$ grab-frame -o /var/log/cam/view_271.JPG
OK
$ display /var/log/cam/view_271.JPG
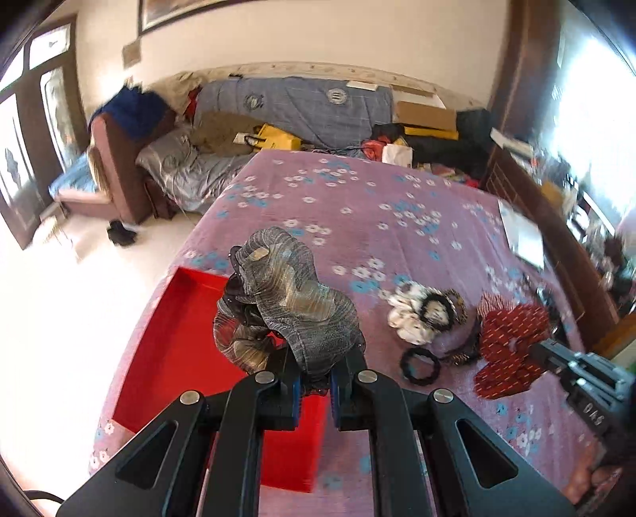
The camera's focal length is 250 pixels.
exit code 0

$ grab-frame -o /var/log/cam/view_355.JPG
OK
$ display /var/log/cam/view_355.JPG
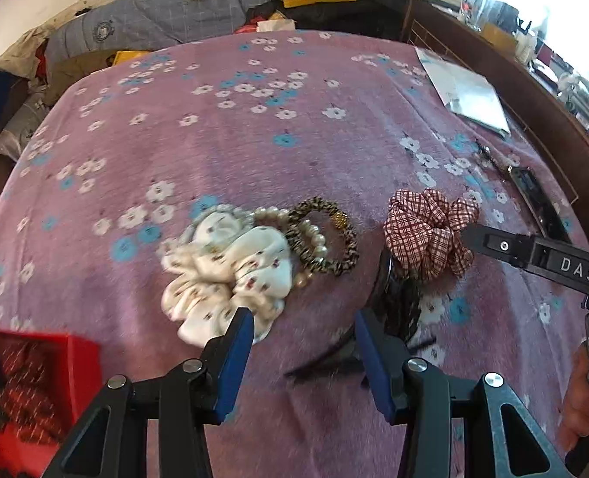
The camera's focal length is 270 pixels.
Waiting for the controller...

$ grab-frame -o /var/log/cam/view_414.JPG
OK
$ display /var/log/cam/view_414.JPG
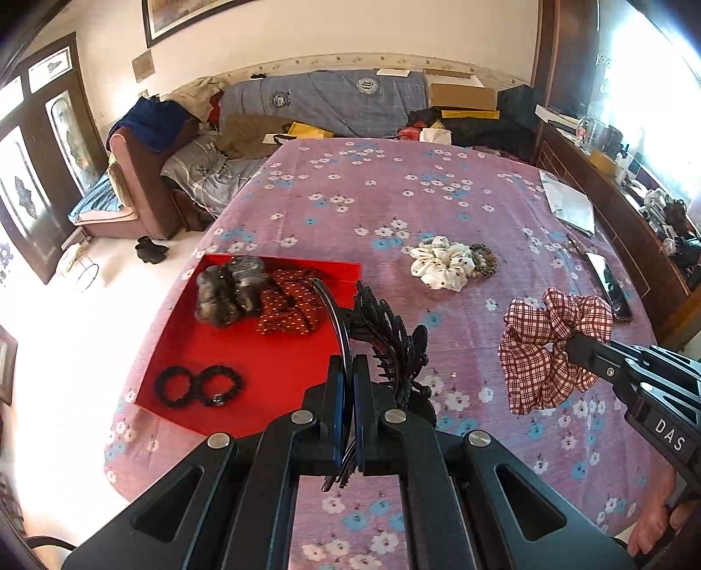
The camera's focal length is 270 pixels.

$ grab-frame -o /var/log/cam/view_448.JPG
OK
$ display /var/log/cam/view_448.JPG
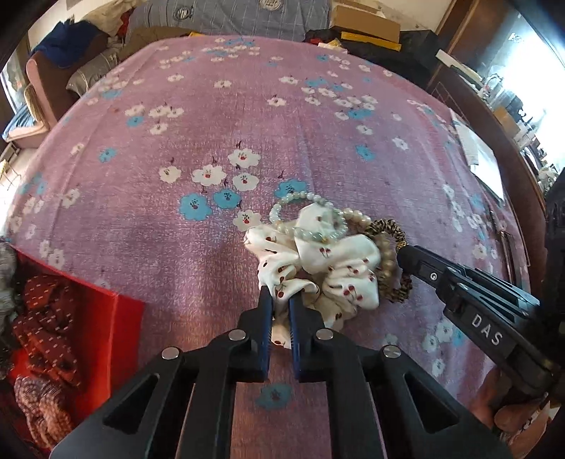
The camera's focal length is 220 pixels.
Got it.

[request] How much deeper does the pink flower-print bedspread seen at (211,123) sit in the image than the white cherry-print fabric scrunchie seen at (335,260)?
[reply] 2.9 in
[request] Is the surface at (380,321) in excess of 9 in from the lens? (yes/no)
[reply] no
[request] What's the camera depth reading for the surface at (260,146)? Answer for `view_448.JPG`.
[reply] 7.4 in
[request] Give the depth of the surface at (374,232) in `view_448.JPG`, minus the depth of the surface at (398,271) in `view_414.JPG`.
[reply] -8.1 in
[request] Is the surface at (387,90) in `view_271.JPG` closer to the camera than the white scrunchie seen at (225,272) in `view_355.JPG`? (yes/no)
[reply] no
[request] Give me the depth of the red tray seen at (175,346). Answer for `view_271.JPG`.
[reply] 10.6 in
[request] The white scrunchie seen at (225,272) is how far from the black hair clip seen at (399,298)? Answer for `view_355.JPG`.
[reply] 4.2 in
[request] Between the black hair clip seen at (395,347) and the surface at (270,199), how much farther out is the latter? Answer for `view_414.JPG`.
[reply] 14.3 in
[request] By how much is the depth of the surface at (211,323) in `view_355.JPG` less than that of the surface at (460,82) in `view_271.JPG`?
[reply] 40.1 in
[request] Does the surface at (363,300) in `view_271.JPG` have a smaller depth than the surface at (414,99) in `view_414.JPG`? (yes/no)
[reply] yes
